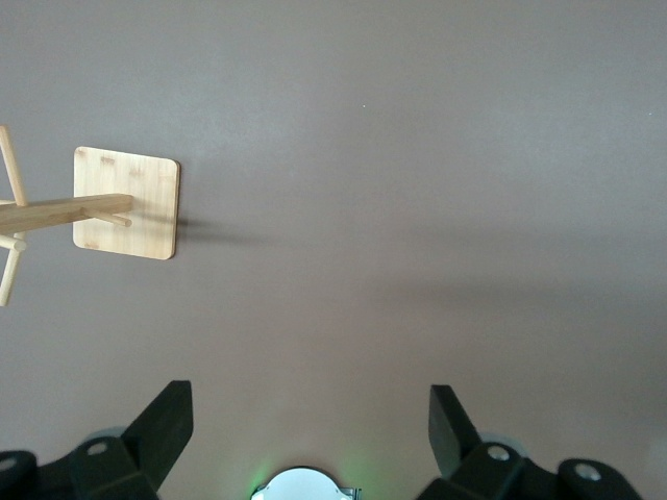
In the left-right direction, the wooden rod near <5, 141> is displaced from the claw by 31 centimetres left.
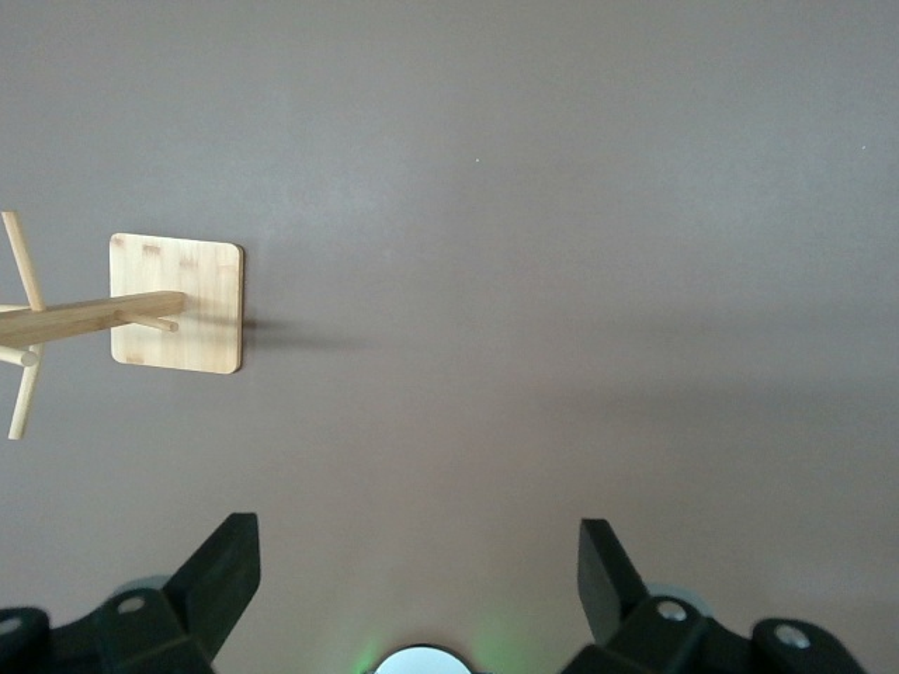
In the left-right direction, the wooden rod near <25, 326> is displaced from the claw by 32 centimetres left.
